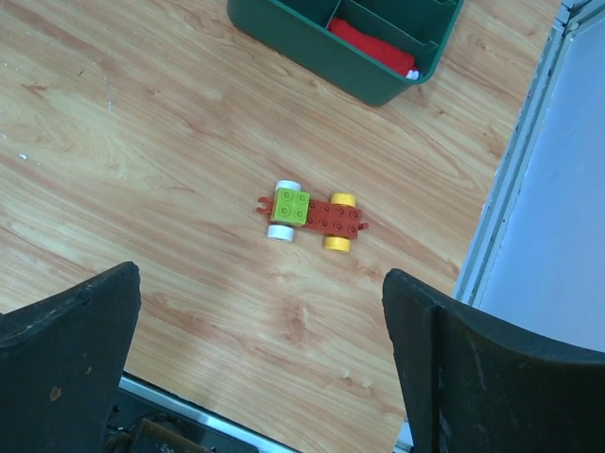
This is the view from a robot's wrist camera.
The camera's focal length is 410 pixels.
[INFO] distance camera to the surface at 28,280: 36 cm.
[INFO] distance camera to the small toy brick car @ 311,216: 42 cm.
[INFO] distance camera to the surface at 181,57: 43 cm.
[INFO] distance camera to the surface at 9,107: 38 cm.
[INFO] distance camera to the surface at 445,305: 10 cm.
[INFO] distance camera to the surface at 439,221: 50 cm.
